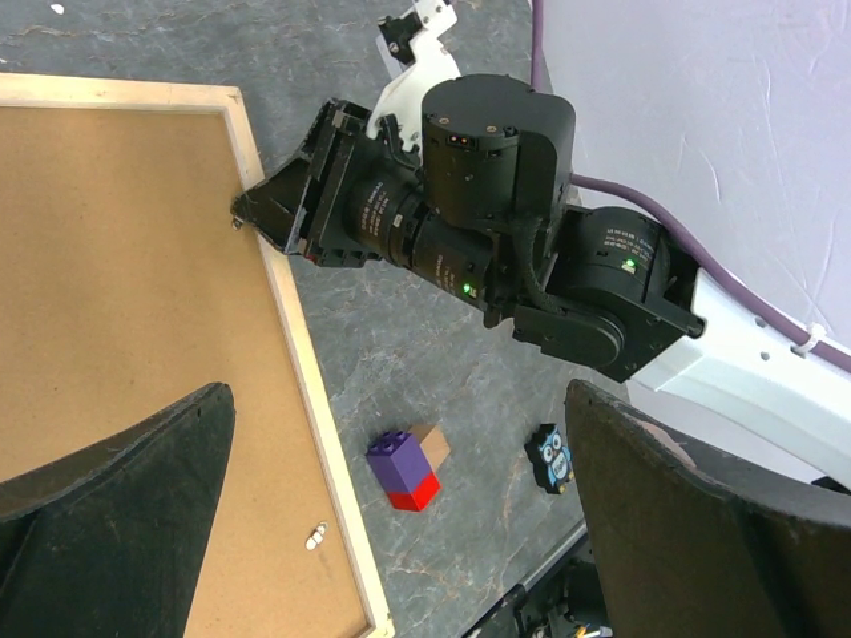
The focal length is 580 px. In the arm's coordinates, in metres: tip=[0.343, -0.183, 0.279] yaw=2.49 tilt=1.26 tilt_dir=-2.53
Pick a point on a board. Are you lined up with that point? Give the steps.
Board: pixel (56, 291)
Where the gripper would land, going straight down: (98, 437)
Gap right in the image ≈ -0.033 m
Gap up in the image ≈ 0.082 m
Image right, in the arm's axes = (cos(yaw), sin(yaw)) = (cos(2.49), sin(2.49)) = (-0.795, 0.606)
Image up, in the arm's axes = (-sin(yaw), cos(yaw)) = (-0.606, -0.795)
Move = gap right × image right + gap up × image up = -0.033 × (-0.795, 0.606) + 0.082 × (-0.606, -0.795) = (-0.023, -0.085) m
New position = tip + move = (0.343, -0.183) + (-0.023, -0.085) = (0.320, -0.268) m
Distance to move = √((-0.023)² + (-0.085)²) = 0.088 m
Lined up (within 0.02 m)? 0.088 ≥ 0.02, so no
